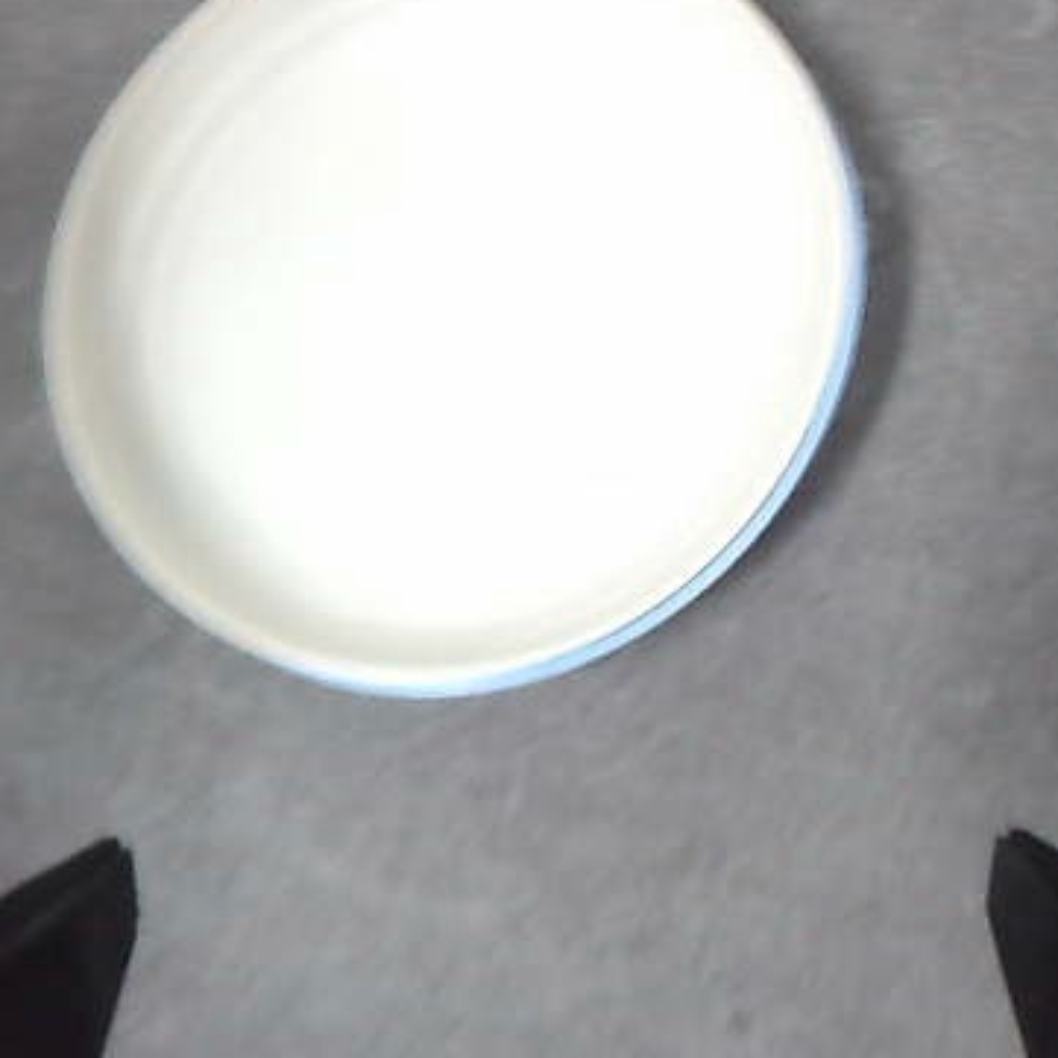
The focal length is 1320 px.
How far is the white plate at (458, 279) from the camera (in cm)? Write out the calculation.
Real size ≈ 20.8 cm
Opposite edges: (159, 590), (746, 4)
Size in the image = √((746 - 159)² + (590 - 4)²) = 829 px
Depth = focal length × real size / size in the image = 1320 × 20.8 / 829 = 33.1 cm
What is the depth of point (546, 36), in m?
0.362
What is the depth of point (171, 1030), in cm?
33.4
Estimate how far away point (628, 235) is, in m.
0.349
